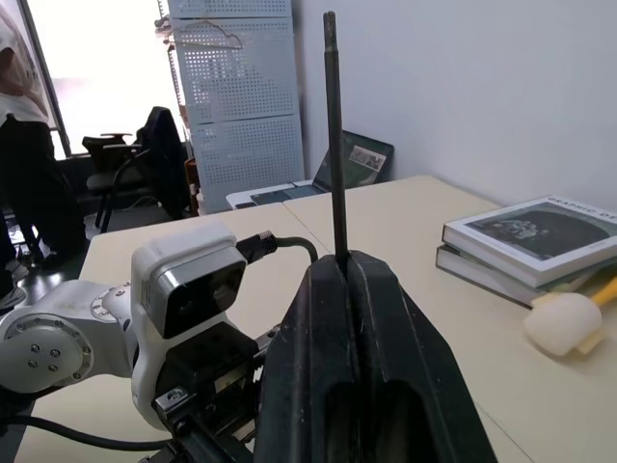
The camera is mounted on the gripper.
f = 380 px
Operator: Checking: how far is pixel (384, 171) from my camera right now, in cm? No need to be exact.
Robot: Its depth is about 102cm.
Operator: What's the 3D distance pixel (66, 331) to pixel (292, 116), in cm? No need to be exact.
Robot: roughly 130cm
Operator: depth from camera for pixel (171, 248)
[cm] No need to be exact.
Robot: Looks like 16cm.
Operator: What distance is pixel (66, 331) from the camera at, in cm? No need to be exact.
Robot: 23cm or so.
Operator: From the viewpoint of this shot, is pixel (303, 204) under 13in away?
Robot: no
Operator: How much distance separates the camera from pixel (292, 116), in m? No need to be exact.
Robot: It's 1.43m away.
